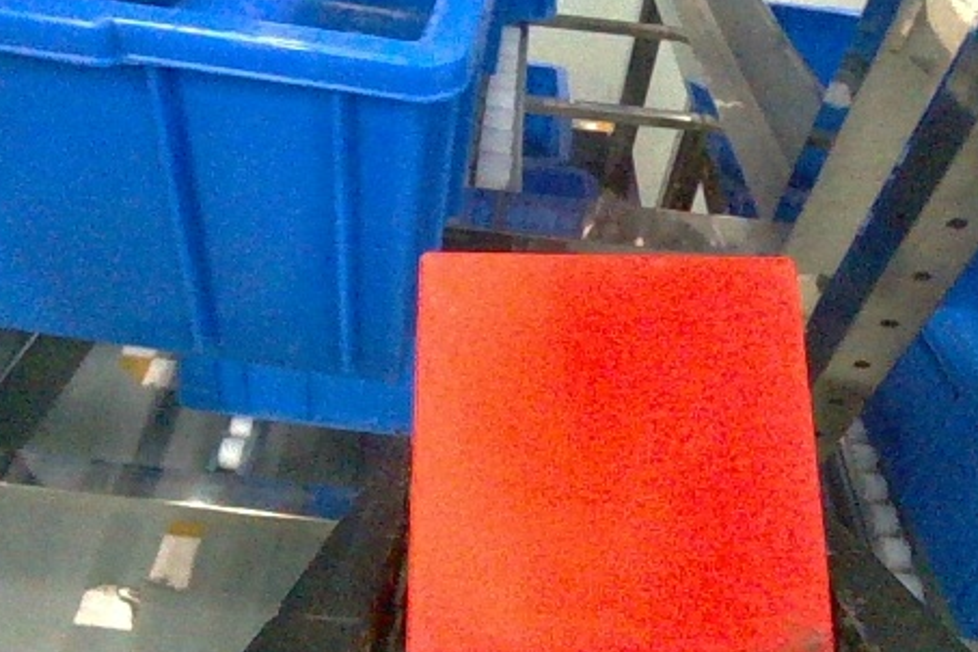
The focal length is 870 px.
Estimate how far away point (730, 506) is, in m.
0.072
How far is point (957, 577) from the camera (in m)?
0.720
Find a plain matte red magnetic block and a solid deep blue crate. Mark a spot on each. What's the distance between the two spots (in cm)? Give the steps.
Plain matte red magnetic block: at (612, 463), depth ≈ 7.3 cm
Solid deep blue crate: at (141, 42), depth ≈ 27.4 cm
Difference in the image plane ≈ 15.5 cm
Depth difference = 27.4 - 7.3 = 20.1 cm
Total distance = √(difference in the image plane² + depth difference²) = √(15.5² + 20.1²) = 25.4 cm
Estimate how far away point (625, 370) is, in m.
0.075
